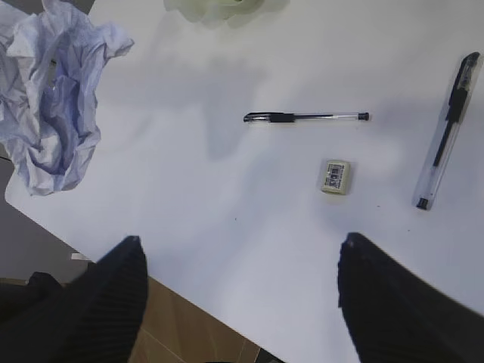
The lateral shift required before the jaws line up with the small white barcoded block at column 336, row 175 is 3.9in right.
Projected onto the approach axis, the distance from the fingertips to the small white barcoded block at column 336, row 175 comes to 9.0in.
